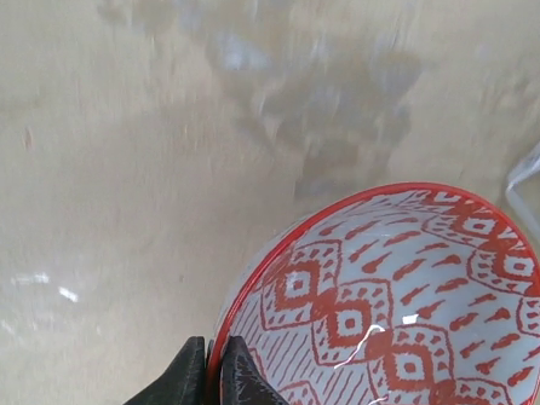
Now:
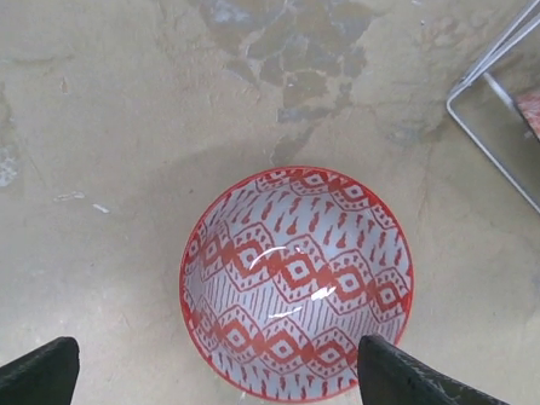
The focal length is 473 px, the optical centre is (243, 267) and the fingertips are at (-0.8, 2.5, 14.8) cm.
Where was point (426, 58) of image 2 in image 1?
[486, 124]
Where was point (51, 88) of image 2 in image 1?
[11, 143]
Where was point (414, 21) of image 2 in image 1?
[475, 76]
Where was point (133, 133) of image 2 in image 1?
[113, 204]
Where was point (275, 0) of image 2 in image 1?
[302, 42]
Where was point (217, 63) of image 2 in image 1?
[223, 119]
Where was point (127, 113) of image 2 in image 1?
[106, 178]
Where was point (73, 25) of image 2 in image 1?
[42, 63]
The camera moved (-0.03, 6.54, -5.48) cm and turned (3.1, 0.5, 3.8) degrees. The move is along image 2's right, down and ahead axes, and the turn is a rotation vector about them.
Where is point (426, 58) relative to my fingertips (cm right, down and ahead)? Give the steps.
Match in image 1: (486, 124)
Lens distortion: small
Without the rotation = (486, 124) rotated by (-3.1, -0.5, -3.8) degrees = (468, 137)
Disparity in y = 137 − 58 = 79 px
Pixels from centre = 137 − 267 = -130 px
Depth = (focal length × move down − pixels from centre × move ahead) ÷ disparity = (473 × 6.54 − (-130) × (-5.48)) ÷ 79 = (3093.42 − 712.4) ÷ 79 = 2381.02 ÷ 79 = 30.1 cm
Right of the camera ≈ 11.8 cm
Down from the camera ≈ -13.5 cm
From the fingertips = (right, down, depth) − fingertips = (11.8, -13.5, 30.1) − (-0.8, 2.5, 14.8) = (12.6, -16.0, 15.3) cm
Is that point where the fingertips would close? no
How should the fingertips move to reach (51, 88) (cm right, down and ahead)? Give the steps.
Match in image 1: (11, 143)
Lens distortion: small
Without the rotation = (11, 143) rotated by (-3.1, -0.5, -3.8) degrees = (2, 185)
Disparity in y = 185 − 88 = 97 px
Pixels from centre = 185 − 267 = -82 px
Depth = (focal length × move down − pixels from centre × move ahead) ÷ disparity = (473 × 6.54 − (-82) × (-5.48)) ÷ 97 = (3093.42 − 449.36) ÷ 97 = 2644.06 ÷ 97 = 27.3 cm
Right of the camera ≈ -11.2 cm
Down from the camera ≈ -10.4 cm
From the fingertips = (right, down, depth) − fingertips = (-11.2, -10.4, 27.3) − (-0.8, 2.5, 14.8) = (-10.4, -12.9, 12.5) cm
Is that point where the fingertips would close? no
